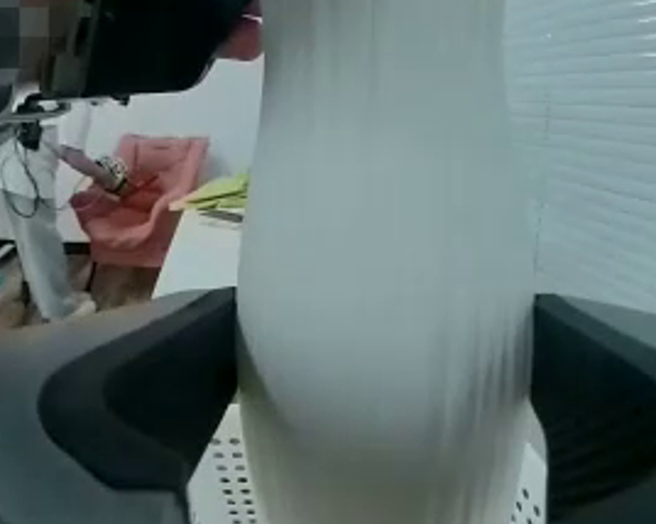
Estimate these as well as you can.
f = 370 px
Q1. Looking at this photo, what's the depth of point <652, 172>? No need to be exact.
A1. 33cm

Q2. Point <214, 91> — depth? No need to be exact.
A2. 239cm

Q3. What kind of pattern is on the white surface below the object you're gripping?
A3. Rows of small dark holes

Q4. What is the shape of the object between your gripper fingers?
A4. It is tall and rounded, with a narrower upper part that bulges out lower down.

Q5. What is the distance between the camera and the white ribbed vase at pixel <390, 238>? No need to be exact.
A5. 7cm

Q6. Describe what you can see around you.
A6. A large, pale object with fine vertical ridges is held between two dark gripper fingers and fills the middle of the view. Behind it are a white table with something yellow-green on it, a pink armchair and a person in light clothing on the left. White horizontal blinds cover the right side.

